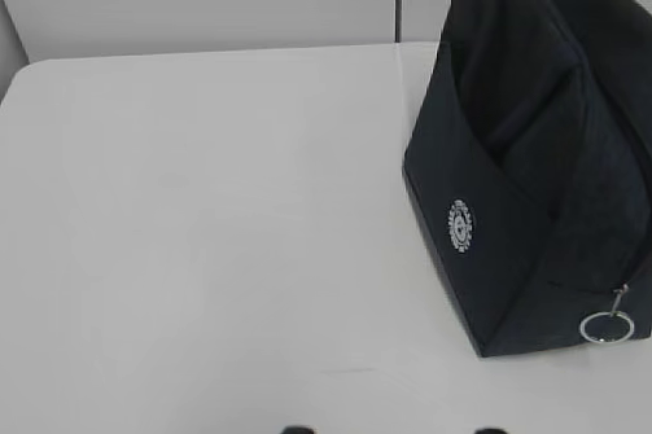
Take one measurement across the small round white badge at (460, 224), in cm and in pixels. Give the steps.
Real size ≈ 3.2 cm
Opposite edges: (460, 200), (460, 253)
Size in pixels = 253 - 200 = 53 px
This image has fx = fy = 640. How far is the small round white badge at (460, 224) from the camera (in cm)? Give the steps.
Depth = focal length · real size / size in pixels = 640 · 3.2 / 53 = 38.6 cm
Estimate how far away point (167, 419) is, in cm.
34.6
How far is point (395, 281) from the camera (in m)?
0.41
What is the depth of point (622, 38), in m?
0.31
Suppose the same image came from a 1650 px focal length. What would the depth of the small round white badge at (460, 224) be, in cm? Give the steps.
Depth = focal length · real size / size in pixels = 1650 · 3.2 / 53 = 99.6 cm
